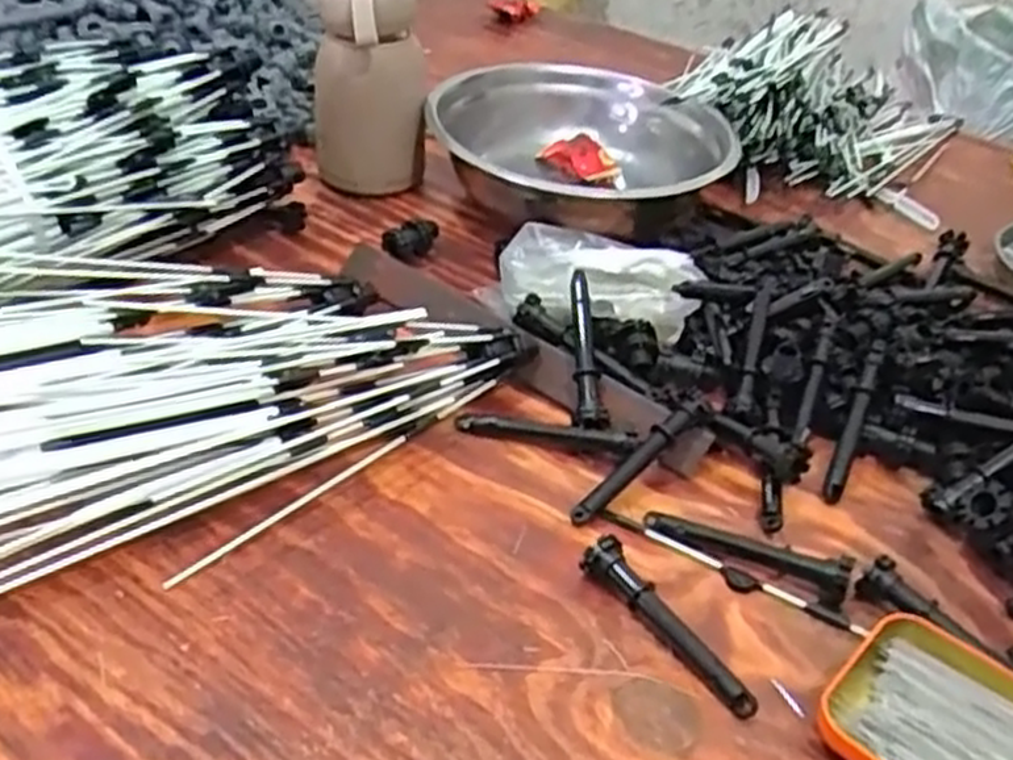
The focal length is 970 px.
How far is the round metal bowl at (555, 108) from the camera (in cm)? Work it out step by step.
Endpoints: (425, 110), (742, 155)
True size ≈ 23.4 cm
Size in the image = √((742 - 425)² + (155 - 110)²) = 320 px
Distance = focal length × true size / size in the image = 970 × 23.4 / 320 = 70.9 cm
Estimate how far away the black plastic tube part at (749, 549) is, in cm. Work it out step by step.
Endpoints: (642, 517), (849, 586)
True size ≈ 10.0 cm
Size in the image = √((849 - 642)² + (586 - 517)²) = 218 px
Distance = focal length × true size / size in the image = 970 × 10.0 / 218 = 44.5 cm
